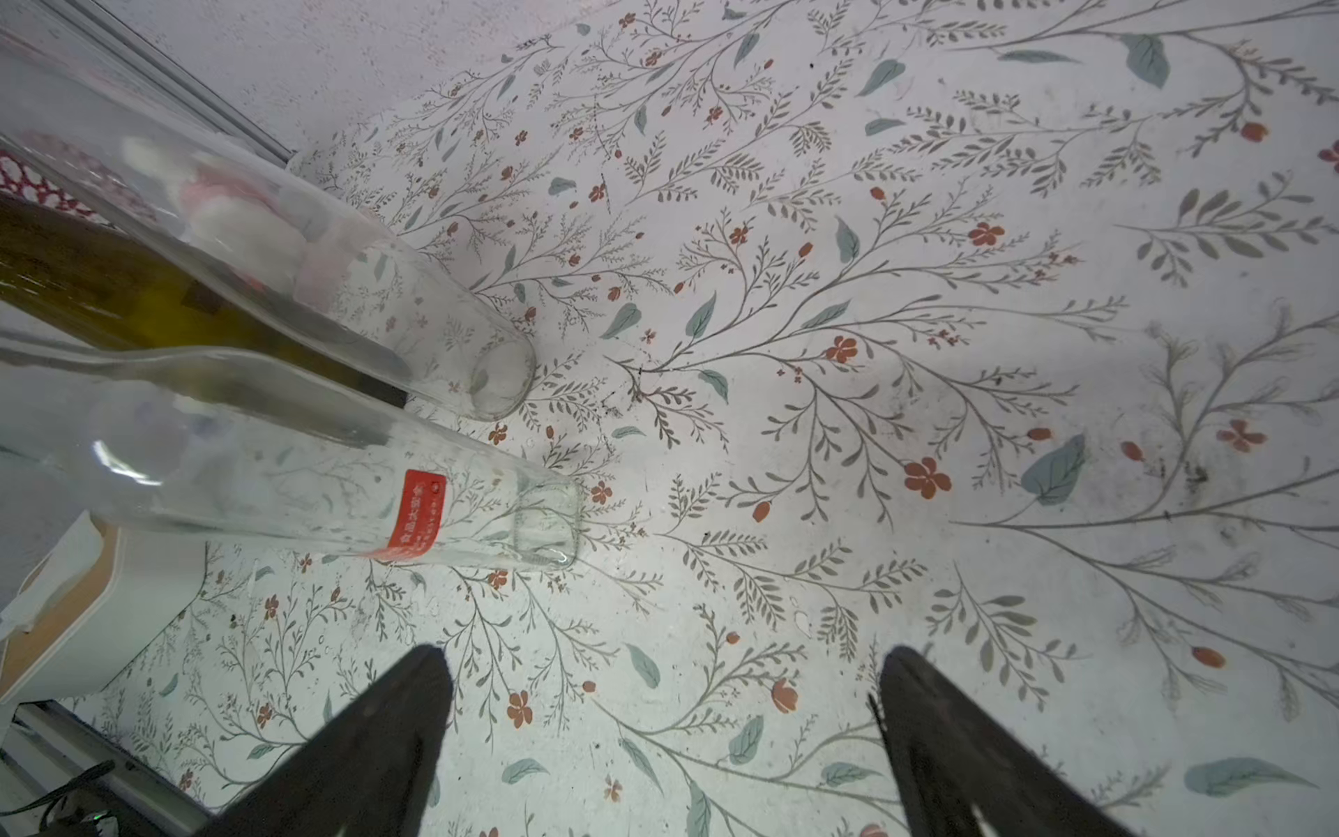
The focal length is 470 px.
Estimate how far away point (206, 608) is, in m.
0.443
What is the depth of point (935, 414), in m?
0.234
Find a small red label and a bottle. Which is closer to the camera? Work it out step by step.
Small red label: at (425, 486), depth ≈ 20.0 cm
Bottle: at (164, 443), depth ≈ 14.0 cm
Comparison: 14.0 < 20.0
Closer: bottle
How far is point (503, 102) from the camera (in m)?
0.514
